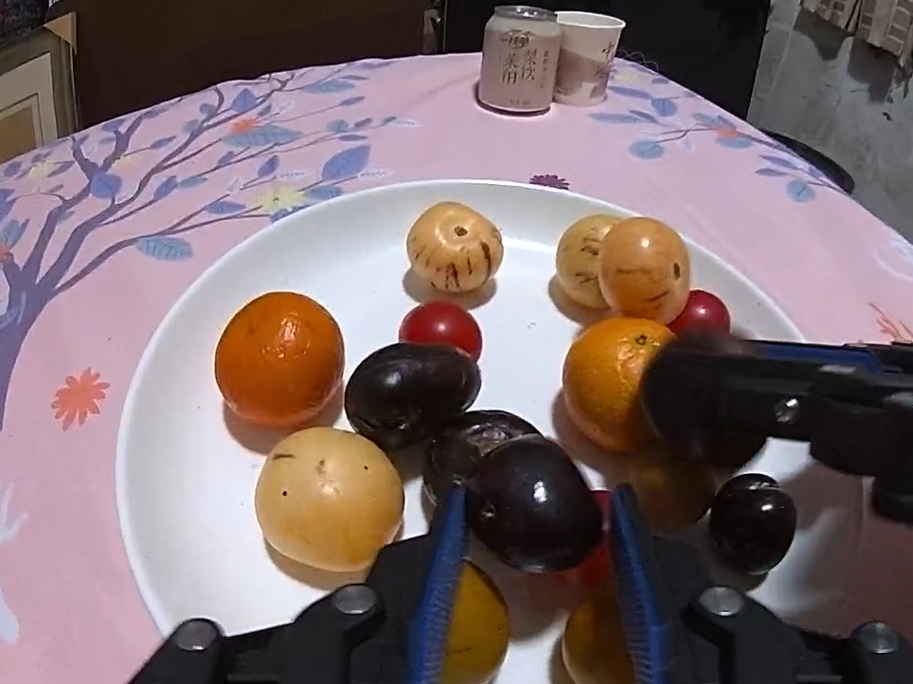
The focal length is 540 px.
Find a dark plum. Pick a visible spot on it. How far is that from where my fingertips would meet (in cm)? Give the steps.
Where the fingertips would meet: at (535, 509), depth ≈ 13.1 cm
Dark plum: at (536, 506), depth ≈ 11.0 cm
Forward = object depth - fingertip depth = 11.0 - 13.1 = -2.1 cm
Right of the fingertips ≈ 0.0 cm
Down from the fingertips ≈ -0.6 cm
Straight-line distance = √(forward² + right² + down²) = √((-2.1)² + 0.0² + (-0.6)²) = 2.2 cm
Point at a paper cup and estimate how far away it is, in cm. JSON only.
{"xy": [588, 56], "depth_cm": 41.8}
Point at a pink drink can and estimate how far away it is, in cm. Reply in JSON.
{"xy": [516, 56], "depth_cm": 38.4}
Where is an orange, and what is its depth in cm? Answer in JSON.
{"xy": [610, 380], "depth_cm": 16.9}
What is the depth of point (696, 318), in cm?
21.0
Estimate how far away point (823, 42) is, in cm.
122.5
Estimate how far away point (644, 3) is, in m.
1.142
